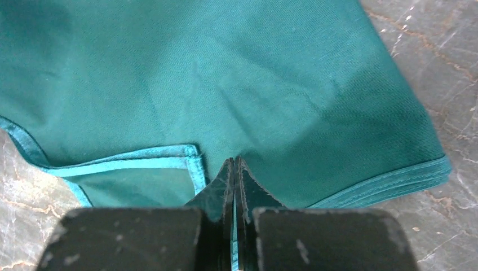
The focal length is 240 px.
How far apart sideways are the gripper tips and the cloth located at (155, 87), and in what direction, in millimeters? Left: 53mm.
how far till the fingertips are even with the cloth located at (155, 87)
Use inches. 1.8in.
